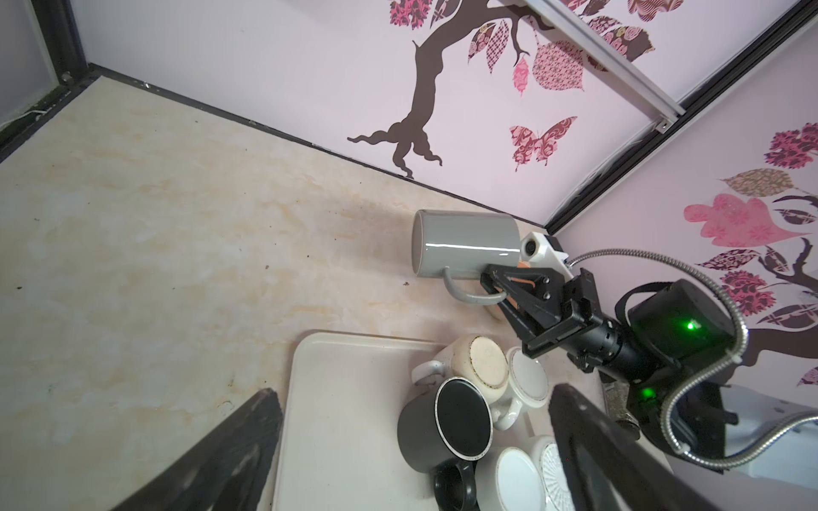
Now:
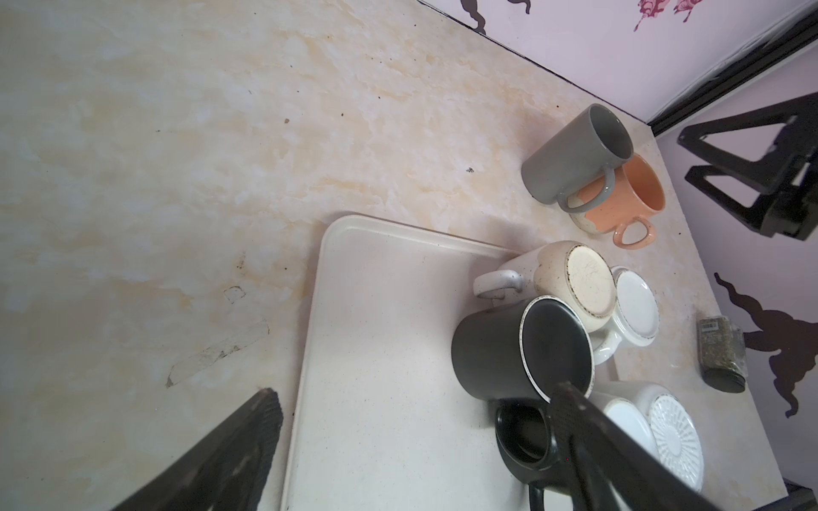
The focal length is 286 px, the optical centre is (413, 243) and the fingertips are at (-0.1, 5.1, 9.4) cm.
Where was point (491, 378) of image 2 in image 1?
[423, 448]
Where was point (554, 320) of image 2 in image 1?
[461, 395]
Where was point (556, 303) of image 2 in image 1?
[461, 382]
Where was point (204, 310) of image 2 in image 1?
[202, 423]
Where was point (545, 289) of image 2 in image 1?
[458, 372]
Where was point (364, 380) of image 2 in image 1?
[327, 467]
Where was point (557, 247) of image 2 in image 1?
[464, 340]
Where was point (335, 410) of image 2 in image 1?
[305, 496]
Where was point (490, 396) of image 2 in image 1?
[429, 465]
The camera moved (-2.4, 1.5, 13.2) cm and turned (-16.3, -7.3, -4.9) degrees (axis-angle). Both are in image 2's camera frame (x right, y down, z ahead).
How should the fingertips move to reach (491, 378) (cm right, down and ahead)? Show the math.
Match in image 1: (423, 448)
Lens distortion: small
With the camera's turn undone = (423, 448) rotated by (16.3, 7.3, 4.9) degrees = (444, 346)
Shift in x = 444 - 491 = -47 px
Pixels from centre = 444 - 413 = 31 px
Depth = (focal length * move right - pixels from centre * move ahead) / shift = (286 * (-2.4) - 31 * 13.2) / (-47) = (-686.4 - 409.2) / (-47) = -1095.6 / (-47) = 23.3 cm
Right of the camera ~ 6.3 cm
Down from the camera ~ 10.3 cm
From the fingertips = (right, down, depth) - fingertips = (6.3, 10.3, 23.3) - (-0.1, 5.1, 9.4) = (6.4, 5.2, 13.9) cm
Between the fingers? no
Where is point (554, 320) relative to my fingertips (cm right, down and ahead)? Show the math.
Match in image 1: (461, 395)
Lens distortion: small
With the camera's turn undone = (461, 395) rotated by (16.3, 7.3, 4.9) degrees = (484, 309)
Shift in x = 484 - 554 = -70 px
Pixels from centre = 484 - 413 = 71 px
Depth = (focal length * move right - pixels from centre * move ahead) / shift = (286 * (-2.4) - 71 * 13.2) / (-70) = (-686.4 - 937.2) / (-70) = -1623.6 / (-70) = 23.2 cm
Right of the camera ~ 11.3 cm
Down from the camera ~ 5.8 cm
From the fingertips = (right, down, depth) - fingertips = (11.3, 5.8, 23.2) - (-0.1, 5.1, 9.4) = (11.4, 0.7, 13.8) cm
Between the fingers? no
